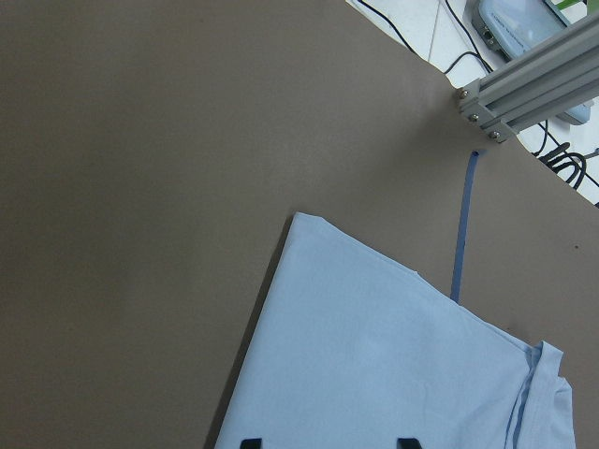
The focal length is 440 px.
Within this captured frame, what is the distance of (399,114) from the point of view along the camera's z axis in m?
0.39

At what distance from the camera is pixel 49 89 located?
0.788 ft

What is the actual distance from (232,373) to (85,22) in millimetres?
227

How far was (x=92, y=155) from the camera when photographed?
9.59 inches

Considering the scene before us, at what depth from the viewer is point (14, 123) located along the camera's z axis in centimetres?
22.7

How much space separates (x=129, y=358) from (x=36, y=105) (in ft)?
0.48

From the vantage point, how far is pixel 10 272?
0.690 feet

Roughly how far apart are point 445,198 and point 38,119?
0.32m

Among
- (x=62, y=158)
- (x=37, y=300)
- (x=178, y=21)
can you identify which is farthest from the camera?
(x=178, y=21)

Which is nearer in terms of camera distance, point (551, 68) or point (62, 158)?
point (62, 158)

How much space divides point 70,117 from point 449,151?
0.32 meters

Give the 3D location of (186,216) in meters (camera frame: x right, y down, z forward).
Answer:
(-0.069, -0.006, 0.264)

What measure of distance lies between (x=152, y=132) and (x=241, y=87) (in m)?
0.08

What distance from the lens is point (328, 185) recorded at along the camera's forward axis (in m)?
0.33

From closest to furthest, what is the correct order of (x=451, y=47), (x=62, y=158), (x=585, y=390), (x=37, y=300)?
(x=37, y=300)
(x=62, y=158)
(x=585, y=390)
(x=451, y=47)

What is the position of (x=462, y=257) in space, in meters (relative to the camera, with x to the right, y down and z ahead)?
(0.145, 0.027, 0.389)

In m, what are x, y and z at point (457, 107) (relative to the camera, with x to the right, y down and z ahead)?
(0.158, -0.121, 0.438)

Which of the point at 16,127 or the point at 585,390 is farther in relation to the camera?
the point at 585,390

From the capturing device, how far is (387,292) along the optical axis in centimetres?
33.2

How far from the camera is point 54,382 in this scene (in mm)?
208

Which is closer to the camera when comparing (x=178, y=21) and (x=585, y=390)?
(x=178, y=21)

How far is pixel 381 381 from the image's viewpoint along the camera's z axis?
30.8cm

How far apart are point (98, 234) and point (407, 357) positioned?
23.0 centimetres
